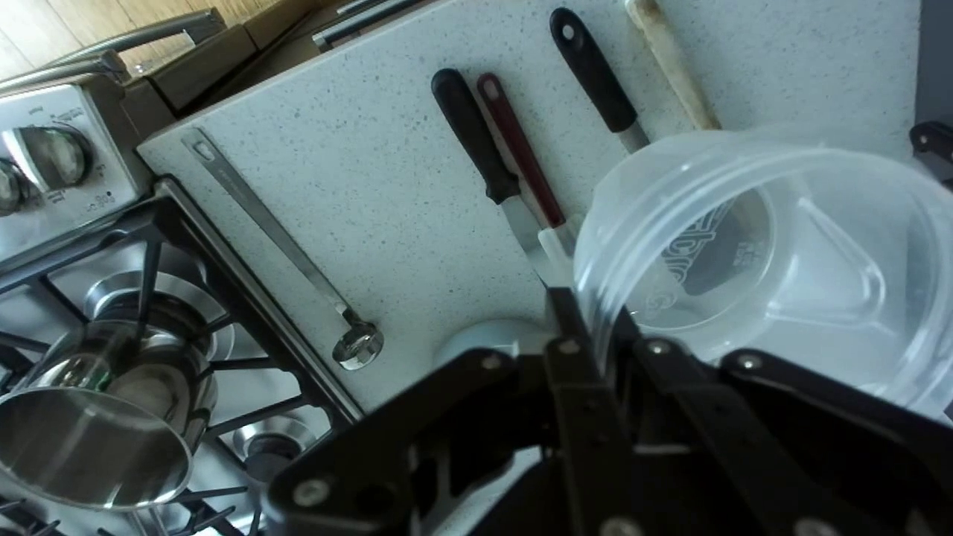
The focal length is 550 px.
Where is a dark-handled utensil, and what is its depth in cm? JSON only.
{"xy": [488, 83], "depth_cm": 46.9}
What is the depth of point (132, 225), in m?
0.482
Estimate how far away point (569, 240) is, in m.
0.557
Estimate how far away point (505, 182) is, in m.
0.512
